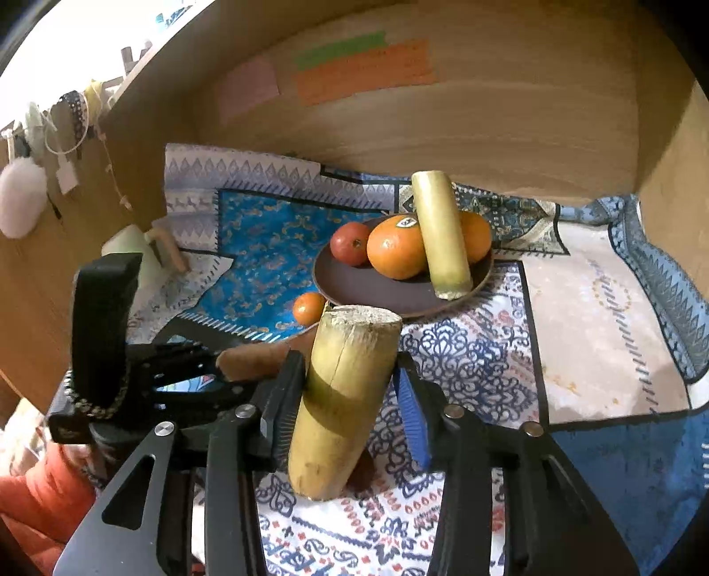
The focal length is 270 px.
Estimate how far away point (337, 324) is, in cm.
10.5
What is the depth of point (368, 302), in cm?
26.0
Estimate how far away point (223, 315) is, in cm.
30.1
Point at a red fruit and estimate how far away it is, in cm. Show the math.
Pixel: (348, 243)
Endpoints: (347, 263), (351, 222)
Size in the image = sqrt((351 - 347)^2 + (263 - 222)^2) = 41 px
Physical size ≈ 4.5 cm
Distance = focal length * physical size / size in the image = 270 * 4.5 / 41 = 29.6 cm
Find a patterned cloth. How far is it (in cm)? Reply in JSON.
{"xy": [552, 321], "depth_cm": 19.0}
